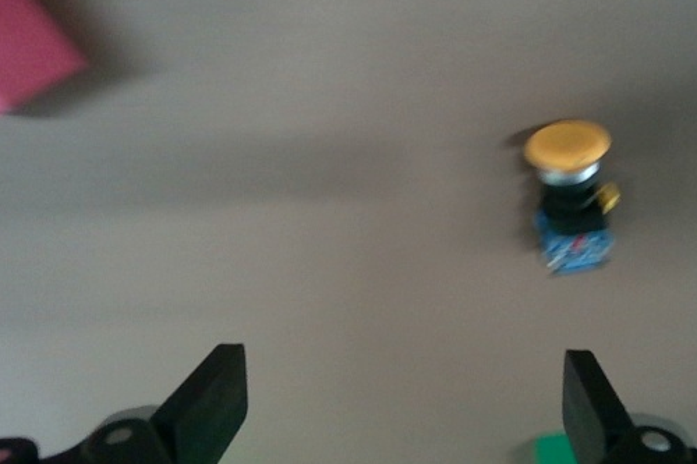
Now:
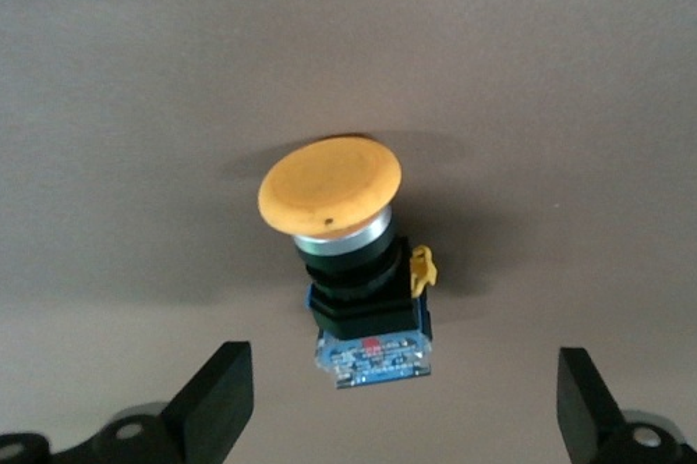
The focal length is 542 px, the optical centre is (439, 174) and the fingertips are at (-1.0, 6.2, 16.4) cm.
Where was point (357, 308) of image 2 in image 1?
[572, 218]
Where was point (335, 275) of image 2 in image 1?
[562, 197]
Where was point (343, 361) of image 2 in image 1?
[559, 256]
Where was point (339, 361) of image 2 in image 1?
[556, 255]
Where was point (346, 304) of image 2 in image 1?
[566, 215]
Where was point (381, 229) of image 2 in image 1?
[590, 172]
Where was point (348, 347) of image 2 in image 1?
[565, 244]
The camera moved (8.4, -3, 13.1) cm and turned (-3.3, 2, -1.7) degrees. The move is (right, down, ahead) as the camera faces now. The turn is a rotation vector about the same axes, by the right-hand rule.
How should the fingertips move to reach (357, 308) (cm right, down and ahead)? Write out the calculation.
In image 1: (572, 218)
Lens distortion: small
Without the rotation = (572, 218) rotated by (3.3, -2, 1.7) degrees = (551, 190)
Disparity in x = 551 − 357 = 194 px
Pixels from centre = 551 − 439 = 112 px
Depth = (focal length × move right − pixels from centre × move ahead) / disparity = (542 × 8.4 − 112 × 13.1) / 194 = (4552.8 − 1467.2) / 194 = 3085.6 / 194 = 15.9 cm
Right of the camera = (x − centre x) × depth / focal length = (357 − 439) × 15.9 / 542 = -2.4 cm
Down from the camera = (y − centre y) × depth / focal length = (308 − 174) × 15.9 / 542 = 3.9 cm
Offset = (right, down, depth) − fingertips = (-2.4, 3.9, 15.9) − (-1.0, 6.2, 16.4) = (-1.4, -2.3, -0.5) cm
Between the fingers? no
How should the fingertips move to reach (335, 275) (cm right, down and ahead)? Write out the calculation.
In image 1: (562, 197)
Lens distortion: small
Without the rotation = (562, 197) rotated by (3.3, -2, 1.7) degrees = (542, 169)
Disparity in x = 542 − 335 = 207 px
Pixels from centre = 542 − 439 = 103 px
Depth = (focal length × move right − pixels from centre × move ahead) / disparity = (542 × 8.4 − 103 × 13.1) / 207 = (4552.8 − 1349.3) / 207 = 3203.5 / 207 = 15.5 cm
Right of the camera = (x − centre x) × depth / focal length = (335 − 439) × 15.5 / 542 = -3.0 cm
Down from the camera = (y − centre y) × depth / focal length = (275 − 174) × 15.5 / 542 = 2.9 cm
Offset = (right, down, depth) − fingertips = (-3.0, 2.9, 15.5) − (-1.0, 6.2, 16.4) = (-2.0, -3.3, -0.9) cm
Between the fingers? no
